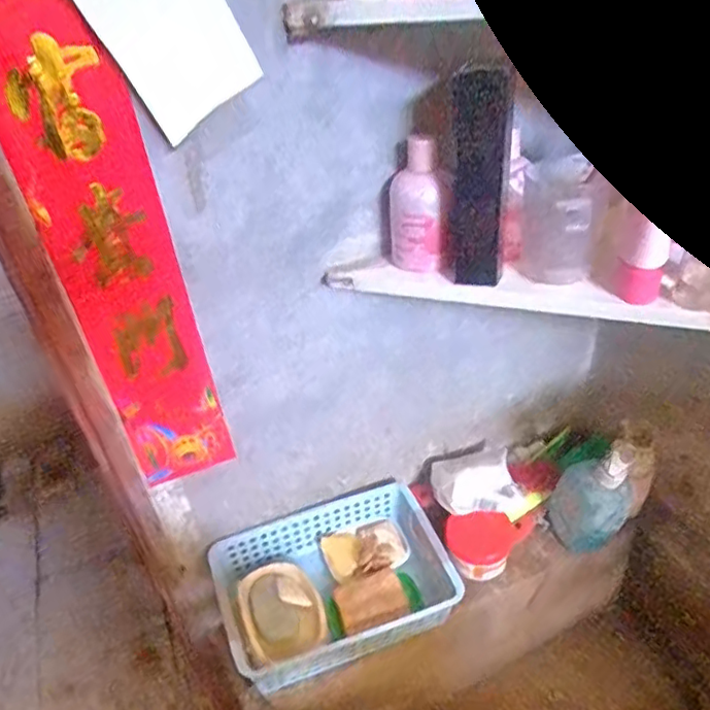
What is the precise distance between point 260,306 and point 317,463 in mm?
244

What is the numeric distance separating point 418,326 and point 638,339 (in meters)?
0.312

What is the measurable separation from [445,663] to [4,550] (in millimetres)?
1371

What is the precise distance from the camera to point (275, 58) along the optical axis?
0.493 m

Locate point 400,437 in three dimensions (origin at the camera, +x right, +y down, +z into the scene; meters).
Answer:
(0.059, 0.107, 0.808)

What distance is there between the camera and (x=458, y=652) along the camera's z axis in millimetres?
790

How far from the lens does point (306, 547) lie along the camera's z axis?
81.3 centimetres

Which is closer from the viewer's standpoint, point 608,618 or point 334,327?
point 334,327

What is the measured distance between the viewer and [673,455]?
807 millimetres

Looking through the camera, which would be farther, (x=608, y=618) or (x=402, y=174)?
(x=608, y=618)

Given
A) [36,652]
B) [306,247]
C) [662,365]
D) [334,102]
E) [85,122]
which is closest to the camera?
[85,122]

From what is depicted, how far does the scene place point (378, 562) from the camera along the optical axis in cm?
77.5

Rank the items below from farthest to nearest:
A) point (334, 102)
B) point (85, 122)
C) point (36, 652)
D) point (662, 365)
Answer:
1. point (36, 652)
2. point (662, 365)
3. point (334, 102)
4. point (85, 122)

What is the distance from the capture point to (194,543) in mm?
762

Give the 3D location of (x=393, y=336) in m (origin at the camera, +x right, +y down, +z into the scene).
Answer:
(0.043, -0.021, 0.704)

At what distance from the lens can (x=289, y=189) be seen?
1.861 ft

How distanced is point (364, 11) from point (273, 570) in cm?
60.5

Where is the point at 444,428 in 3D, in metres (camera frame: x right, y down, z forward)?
(0.119, 0.097, 0.833)

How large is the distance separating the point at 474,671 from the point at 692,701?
26.4cm

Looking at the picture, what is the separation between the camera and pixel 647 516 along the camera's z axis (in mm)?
848

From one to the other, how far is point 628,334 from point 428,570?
1.313 feet

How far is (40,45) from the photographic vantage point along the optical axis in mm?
419

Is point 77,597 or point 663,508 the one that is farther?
point 77,597
